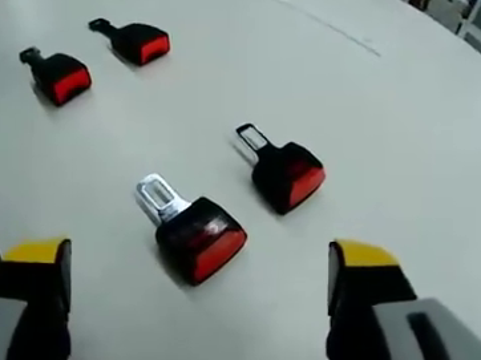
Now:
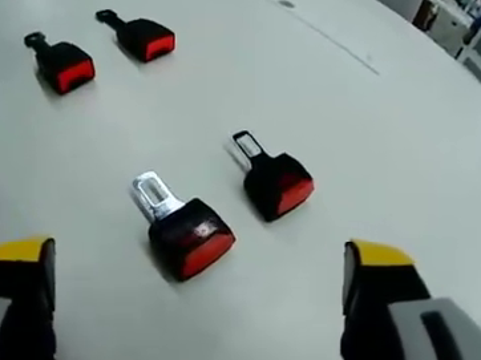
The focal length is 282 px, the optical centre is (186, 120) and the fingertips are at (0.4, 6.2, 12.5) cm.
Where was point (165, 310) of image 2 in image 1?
[179, 315]
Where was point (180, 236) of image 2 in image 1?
[189, 237]
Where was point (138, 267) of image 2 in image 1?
[149, 272]
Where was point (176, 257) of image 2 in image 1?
[186, 259]
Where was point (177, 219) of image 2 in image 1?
[185, 220]
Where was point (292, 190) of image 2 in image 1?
[303, 179]
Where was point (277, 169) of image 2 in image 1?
[284, 159]
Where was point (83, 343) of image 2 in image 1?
[99, 354]
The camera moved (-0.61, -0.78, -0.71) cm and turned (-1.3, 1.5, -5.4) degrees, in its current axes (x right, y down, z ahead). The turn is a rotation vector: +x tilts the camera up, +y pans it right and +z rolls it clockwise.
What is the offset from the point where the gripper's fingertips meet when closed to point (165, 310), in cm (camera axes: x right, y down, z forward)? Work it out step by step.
Match in image 1: (179, 315)
Lens distortion: too large to triangulate
Depth: about 16.2 cm
Right of the camera: about -1.5 cm
Down from the camera: about 13.1 cm
Offset = (right, down, depth) - fingertips = (-1.5, 13.1, 16.2) - (0.4, 6.2, 12.5) = (-1.9, 6.9, 3.7) cm
Would the fingertips close on that exact spot? no
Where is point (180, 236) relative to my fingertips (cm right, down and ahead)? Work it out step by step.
Match in image 1: (189, 237)
Lens distortion: small
With the camera's turn undone = (189, 237) rotated by (1.3, -1.5, 5.4) degrees = (171, 229)
Disparity in x = 171 - 180 = -9 px, too small to triangulate
Depth: about 17.9 cm
Right of the camera: about -0.4 cm
Down from the camera: about 7.9 cm
Offset = (right, down, depth) - fingertips = (-0.4, 7.9, 17.9) - (0.4, 6.2, 12.5) = (-0.8, 1.7, 5.4) cm
Would the fingertips close on that exact spot? no
